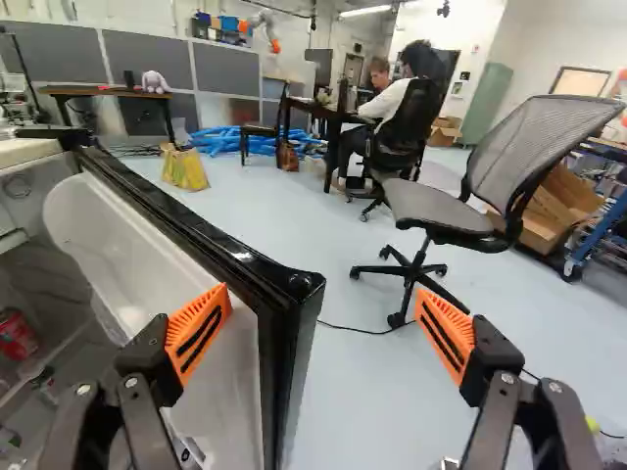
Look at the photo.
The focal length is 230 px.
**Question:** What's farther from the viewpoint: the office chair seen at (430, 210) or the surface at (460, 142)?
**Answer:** surface at (460, 142)

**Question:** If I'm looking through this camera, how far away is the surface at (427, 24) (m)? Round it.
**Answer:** 4.97

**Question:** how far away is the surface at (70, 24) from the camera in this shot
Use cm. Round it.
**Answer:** 199

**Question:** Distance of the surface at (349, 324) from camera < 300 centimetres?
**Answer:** yep

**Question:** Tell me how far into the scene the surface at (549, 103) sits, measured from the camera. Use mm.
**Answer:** 925

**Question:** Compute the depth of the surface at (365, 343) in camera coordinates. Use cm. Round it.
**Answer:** 105

